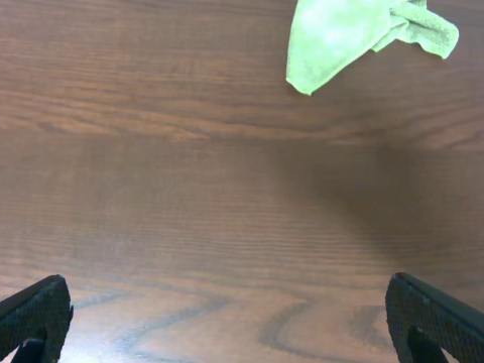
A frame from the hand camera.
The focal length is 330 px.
**Does the green cloth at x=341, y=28 lie closer than 26 inches to the tips of the claw?
A) Yes
B) No**
A

